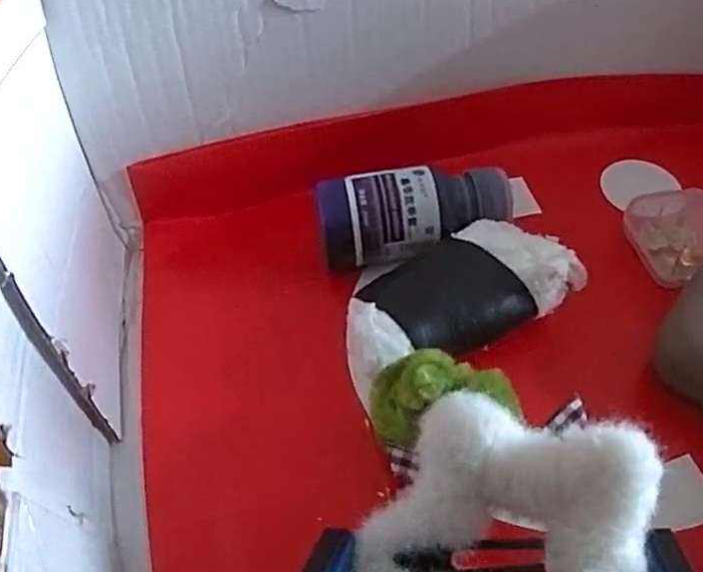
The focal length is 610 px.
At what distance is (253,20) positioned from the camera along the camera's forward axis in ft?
0.587

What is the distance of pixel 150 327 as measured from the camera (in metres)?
0.183

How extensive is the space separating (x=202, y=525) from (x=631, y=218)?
0.156 meters

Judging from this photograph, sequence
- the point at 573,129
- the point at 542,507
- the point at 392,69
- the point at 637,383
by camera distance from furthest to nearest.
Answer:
the point at 573,129
the point at 392,69
the point at 637,383
the point at 542,507

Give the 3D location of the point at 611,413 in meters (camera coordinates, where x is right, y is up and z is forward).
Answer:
(0.066, -0.032, 0.143)

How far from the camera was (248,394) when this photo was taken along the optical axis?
161mm

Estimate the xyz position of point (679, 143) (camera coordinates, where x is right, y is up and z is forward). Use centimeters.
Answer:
(13.0, 6.3, 22.0)

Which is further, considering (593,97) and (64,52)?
(593,97)

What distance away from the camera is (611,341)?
16.0 cm

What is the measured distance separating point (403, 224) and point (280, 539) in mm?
90

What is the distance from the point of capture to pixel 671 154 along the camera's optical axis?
216mm

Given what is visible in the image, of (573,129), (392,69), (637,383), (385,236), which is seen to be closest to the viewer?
(637,383)

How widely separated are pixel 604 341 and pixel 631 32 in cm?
12.4

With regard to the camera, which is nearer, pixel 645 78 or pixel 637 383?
pixel 637 383

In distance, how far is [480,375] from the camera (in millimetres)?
131

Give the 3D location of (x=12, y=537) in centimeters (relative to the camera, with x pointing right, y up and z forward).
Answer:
(-6.4, -4.1, 9.2)

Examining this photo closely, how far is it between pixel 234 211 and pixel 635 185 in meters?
0.145

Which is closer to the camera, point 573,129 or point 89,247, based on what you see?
point 89,247

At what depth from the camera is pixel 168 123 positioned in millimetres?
192

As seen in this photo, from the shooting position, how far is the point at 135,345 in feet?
0.585

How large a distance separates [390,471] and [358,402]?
2.2 cm

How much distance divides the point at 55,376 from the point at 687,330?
0.520ft

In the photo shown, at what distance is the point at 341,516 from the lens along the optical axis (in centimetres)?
13.2
